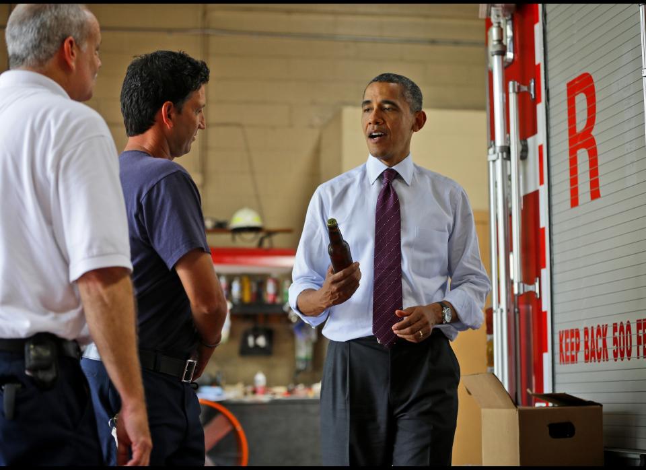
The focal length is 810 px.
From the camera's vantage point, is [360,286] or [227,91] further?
[227,91]

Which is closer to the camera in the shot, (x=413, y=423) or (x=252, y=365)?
(x=413, y=423)

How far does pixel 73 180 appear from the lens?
56.2 inches

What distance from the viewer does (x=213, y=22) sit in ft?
27.9

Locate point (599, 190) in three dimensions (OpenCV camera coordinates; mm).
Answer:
(907, -144, 2641)

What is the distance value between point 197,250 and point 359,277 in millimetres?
484

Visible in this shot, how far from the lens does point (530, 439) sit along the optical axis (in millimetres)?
2441

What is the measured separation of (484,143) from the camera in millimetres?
7676

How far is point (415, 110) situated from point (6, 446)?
63.5 inches

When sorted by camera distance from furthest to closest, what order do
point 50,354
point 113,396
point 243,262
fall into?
1. point 243,262
2. point 113,396
3. point 50,354

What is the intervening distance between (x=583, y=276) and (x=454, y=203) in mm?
623

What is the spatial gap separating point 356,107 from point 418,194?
230 inches

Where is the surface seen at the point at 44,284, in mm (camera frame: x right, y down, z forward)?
(-499, 89, 1444)

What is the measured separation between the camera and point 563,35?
2932 millimetres

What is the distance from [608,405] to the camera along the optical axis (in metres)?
2.58

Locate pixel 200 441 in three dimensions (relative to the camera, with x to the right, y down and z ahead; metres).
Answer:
(-0.29, 0.48, 1.88)

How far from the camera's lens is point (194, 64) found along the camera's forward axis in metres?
2.05

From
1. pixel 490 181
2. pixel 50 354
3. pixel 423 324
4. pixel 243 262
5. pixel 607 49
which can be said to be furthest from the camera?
pixel 243 262

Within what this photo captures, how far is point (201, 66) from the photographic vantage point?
2.08 m

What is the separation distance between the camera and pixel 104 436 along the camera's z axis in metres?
1.79

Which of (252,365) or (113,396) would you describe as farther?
(252,365)

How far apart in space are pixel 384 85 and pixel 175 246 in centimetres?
99

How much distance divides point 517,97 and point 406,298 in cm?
121
